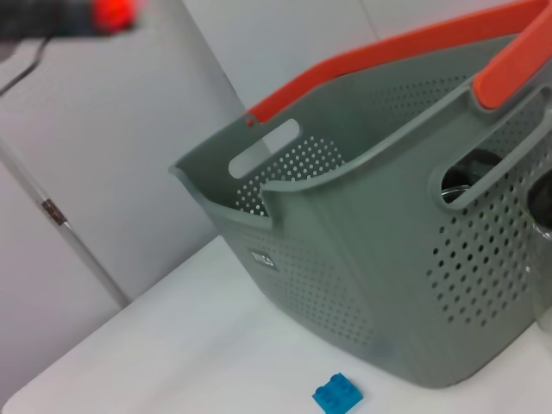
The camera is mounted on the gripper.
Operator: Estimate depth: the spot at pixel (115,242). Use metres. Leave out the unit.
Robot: 0.838
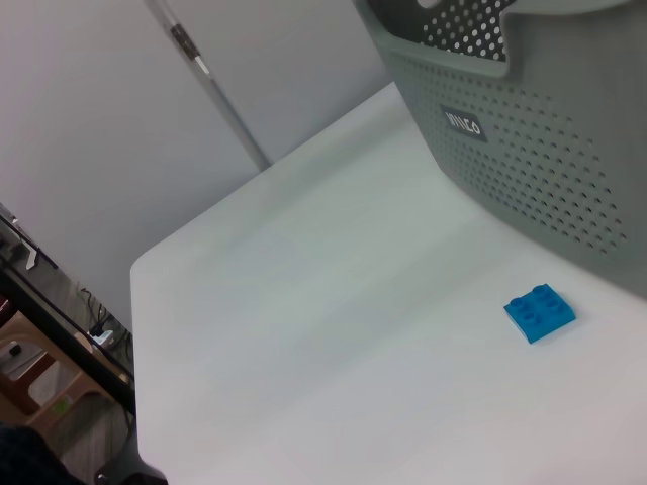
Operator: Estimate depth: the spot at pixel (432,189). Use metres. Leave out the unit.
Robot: 0.563
